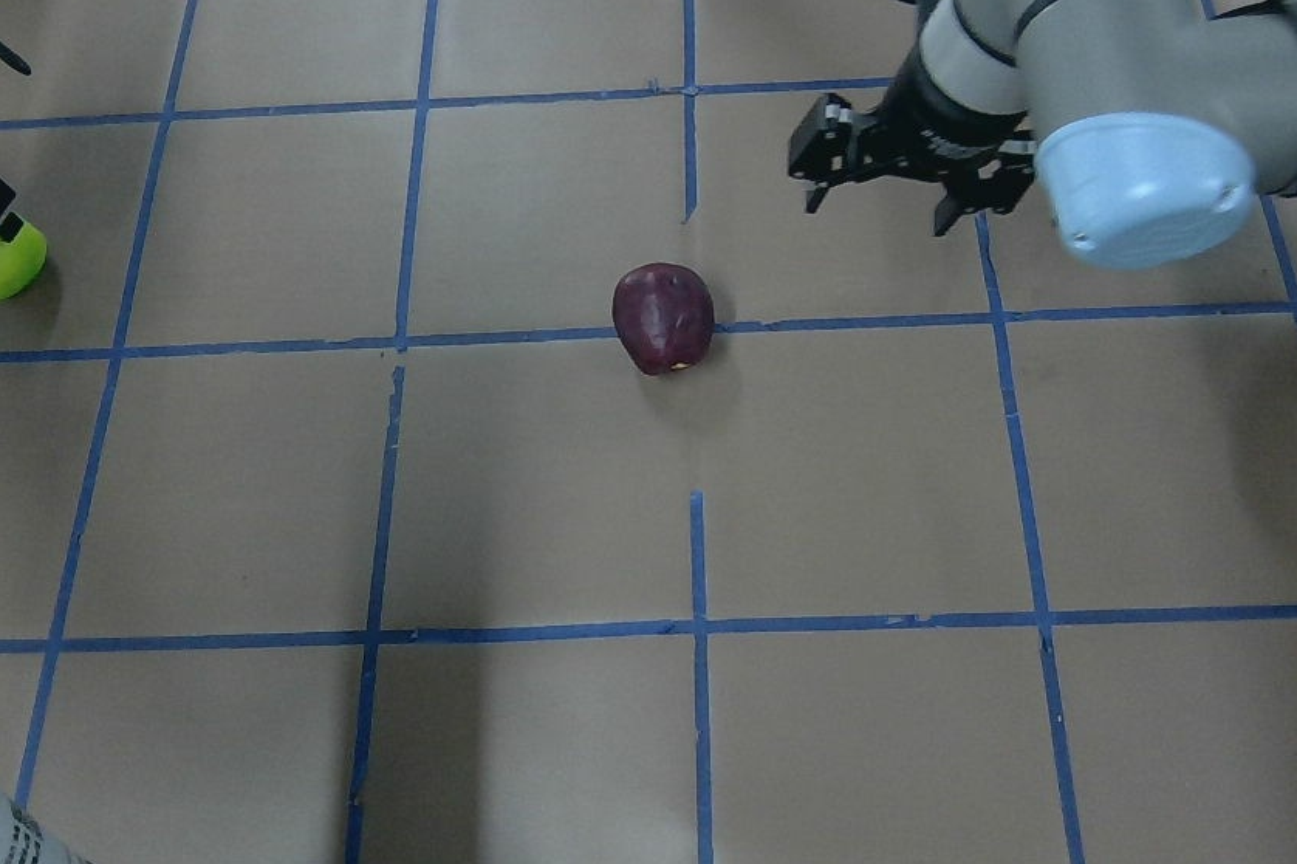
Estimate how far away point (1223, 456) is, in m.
0.82
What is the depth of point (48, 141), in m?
1.00
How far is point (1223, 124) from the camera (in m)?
0.43
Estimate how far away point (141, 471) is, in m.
0.86
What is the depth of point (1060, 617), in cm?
77.6
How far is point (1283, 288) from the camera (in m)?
0.87
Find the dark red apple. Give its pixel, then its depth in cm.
(663, 313), 81.6 cm
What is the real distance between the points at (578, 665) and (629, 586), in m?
0.07
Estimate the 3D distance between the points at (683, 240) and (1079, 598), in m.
0.42
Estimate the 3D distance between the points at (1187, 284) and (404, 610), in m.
0.67
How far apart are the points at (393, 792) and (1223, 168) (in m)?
0.65
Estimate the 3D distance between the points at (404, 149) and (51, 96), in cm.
35.8
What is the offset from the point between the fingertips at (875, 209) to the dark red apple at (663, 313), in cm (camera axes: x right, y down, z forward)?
-14.6, 6.9, 7.4
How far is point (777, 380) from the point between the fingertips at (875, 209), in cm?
17.9
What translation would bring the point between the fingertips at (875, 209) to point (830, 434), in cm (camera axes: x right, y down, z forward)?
-1.7, 16.2, 9.5
